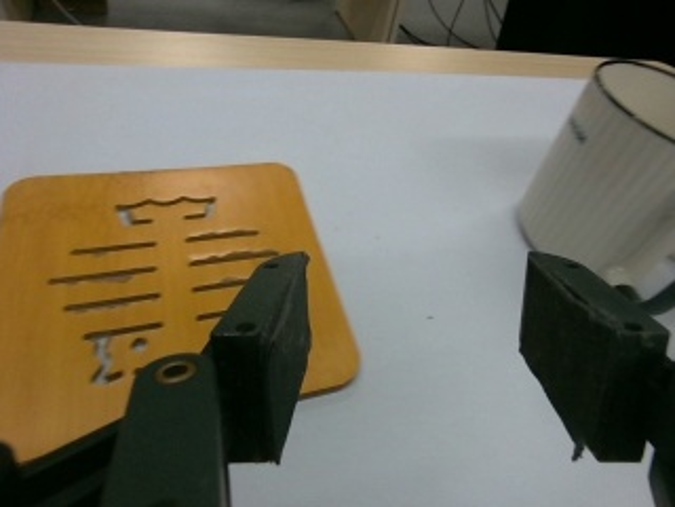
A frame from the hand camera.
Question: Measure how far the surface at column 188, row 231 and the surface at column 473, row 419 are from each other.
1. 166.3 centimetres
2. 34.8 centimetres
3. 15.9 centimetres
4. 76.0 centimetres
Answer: 3

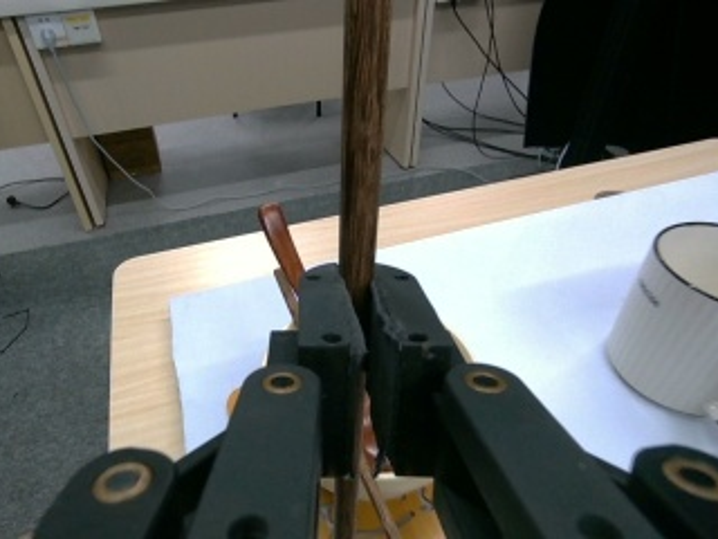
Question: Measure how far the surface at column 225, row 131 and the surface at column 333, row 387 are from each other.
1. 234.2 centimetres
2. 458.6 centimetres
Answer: 1

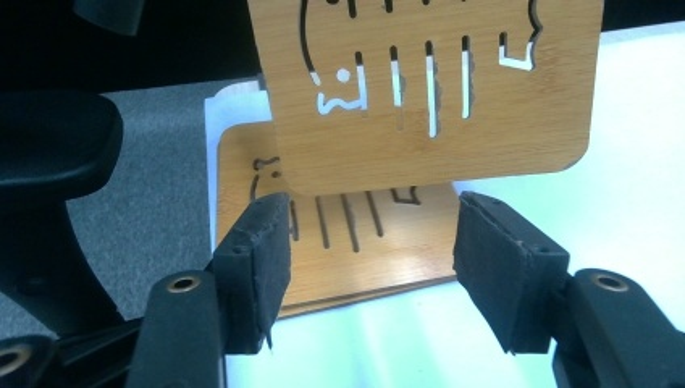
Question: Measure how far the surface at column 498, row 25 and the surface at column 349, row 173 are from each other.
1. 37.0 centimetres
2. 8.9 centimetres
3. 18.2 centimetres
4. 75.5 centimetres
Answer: 2

